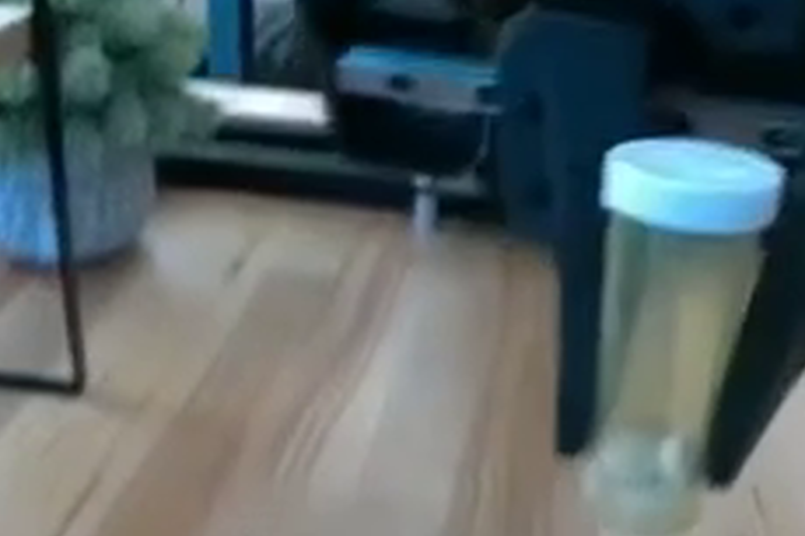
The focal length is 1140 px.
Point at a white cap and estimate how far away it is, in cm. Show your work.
Pixel: (684, 183)
Edges: (603, 185), (782, 185)
Apparent size = 782 - 603 = 179 px
Physical size ≈ 2.6 cm
Distance from the camera = focal length * physical size / apparent size = 1140 * 2.6 / 179 = 16.6 cm
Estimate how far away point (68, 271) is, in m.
0.42
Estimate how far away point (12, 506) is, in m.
0.38
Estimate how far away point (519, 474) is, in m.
0.41
